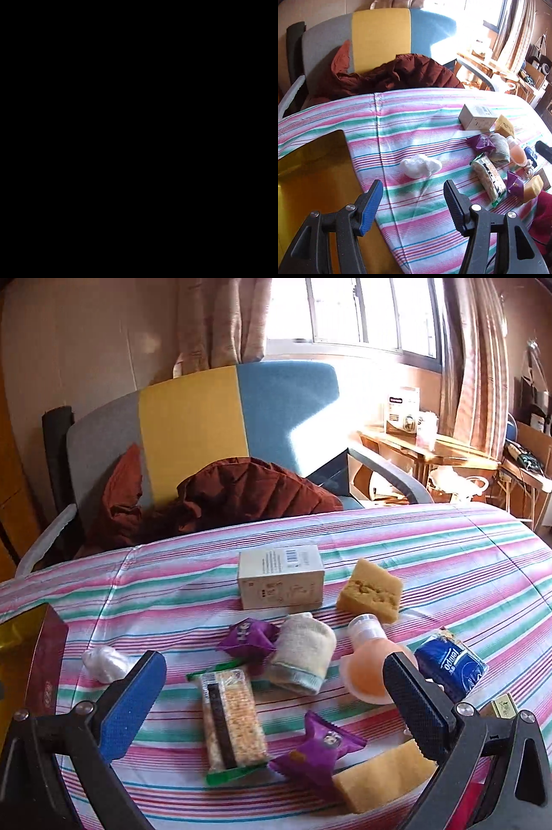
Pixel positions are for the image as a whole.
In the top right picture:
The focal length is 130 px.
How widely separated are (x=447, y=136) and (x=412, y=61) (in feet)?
1.267

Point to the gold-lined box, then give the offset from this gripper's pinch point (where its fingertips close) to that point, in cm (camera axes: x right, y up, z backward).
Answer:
(310, 179), offset (-21.3, -3.7, -6.5)

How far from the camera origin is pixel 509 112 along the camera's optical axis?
0.434m

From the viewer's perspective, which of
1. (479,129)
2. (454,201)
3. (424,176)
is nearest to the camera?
(454,201)

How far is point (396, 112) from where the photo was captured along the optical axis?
0.328 meters

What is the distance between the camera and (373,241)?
0.479 ft

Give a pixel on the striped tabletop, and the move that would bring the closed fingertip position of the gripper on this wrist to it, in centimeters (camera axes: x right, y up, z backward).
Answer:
(416, 221), offset (0.5, -8.9, -4.8)

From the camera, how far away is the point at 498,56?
1.142 meters

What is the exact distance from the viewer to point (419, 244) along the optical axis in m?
0.151

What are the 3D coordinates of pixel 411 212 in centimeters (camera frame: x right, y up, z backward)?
(-0.5, -12.2, -18.5)

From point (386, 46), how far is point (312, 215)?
0.898 m

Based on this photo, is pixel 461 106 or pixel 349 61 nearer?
pixel 461 106

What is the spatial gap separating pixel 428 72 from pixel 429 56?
0.409 meters

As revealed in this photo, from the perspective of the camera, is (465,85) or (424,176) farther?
(465,85)

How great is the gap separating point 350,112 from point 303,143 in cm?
15.5

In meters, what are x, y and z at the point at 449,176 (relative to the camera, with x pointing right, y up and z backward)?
(0.065, -0.074, -0.234)

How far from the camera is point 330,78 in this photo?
1.671 ft

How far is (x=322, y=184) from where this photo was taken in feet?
0.630

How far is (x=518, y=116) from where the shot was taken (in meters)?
0.434

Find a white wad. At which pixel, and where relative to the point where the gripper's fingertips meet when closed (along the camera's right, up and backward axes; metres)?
(420, 165), offset (0.011, -0.001, -0.078)
